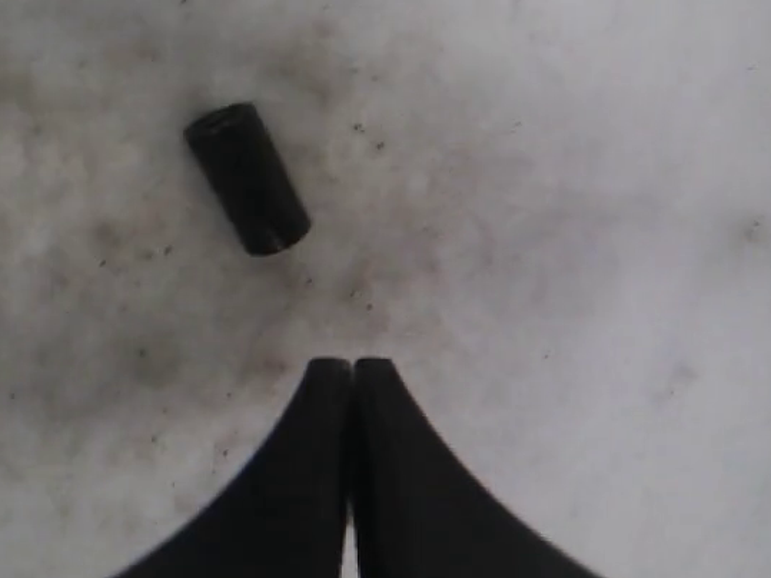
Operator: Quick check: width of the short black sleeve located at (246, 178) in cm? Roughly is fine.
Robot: 2 cm
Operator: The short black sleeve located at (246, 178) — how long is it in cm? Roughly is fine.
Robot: 4 cm
